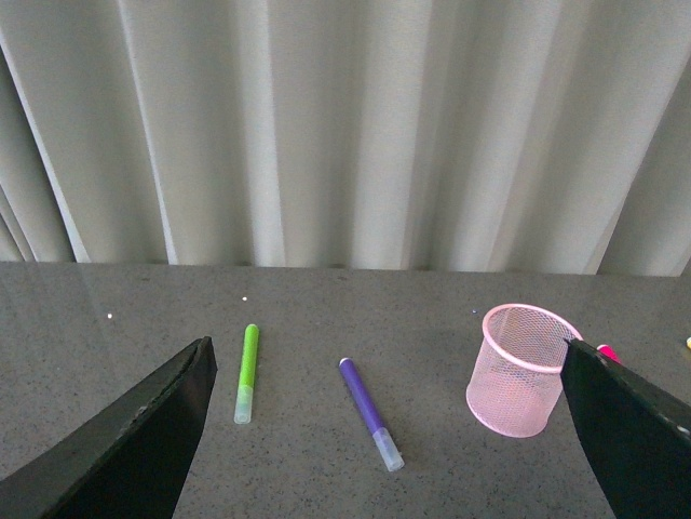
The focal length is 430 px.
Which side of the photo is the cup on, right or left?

right

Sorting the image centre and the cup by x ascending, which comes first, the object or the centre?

the centre

